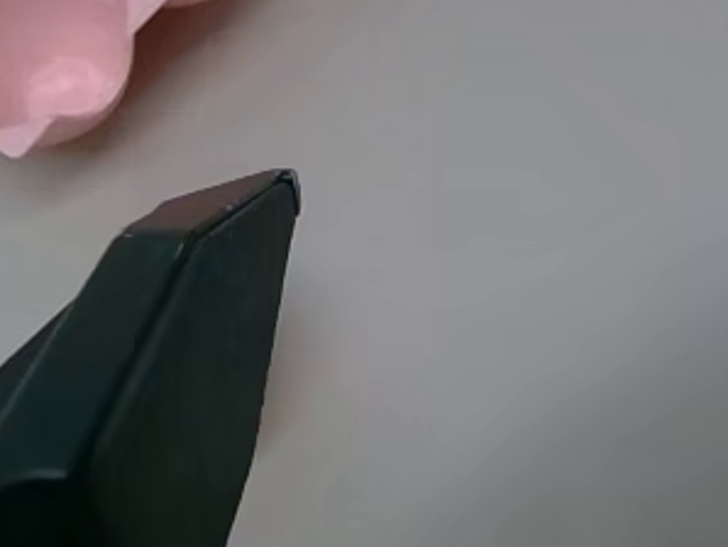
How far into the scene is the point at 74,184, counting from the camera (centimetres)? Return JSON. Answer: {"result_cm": 23.4}
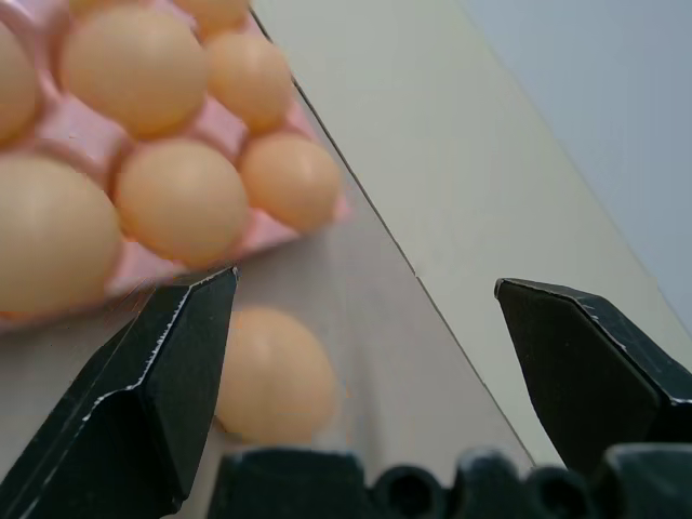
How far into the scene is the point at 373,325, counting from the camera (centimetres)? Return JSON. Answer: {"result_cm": 19.5}
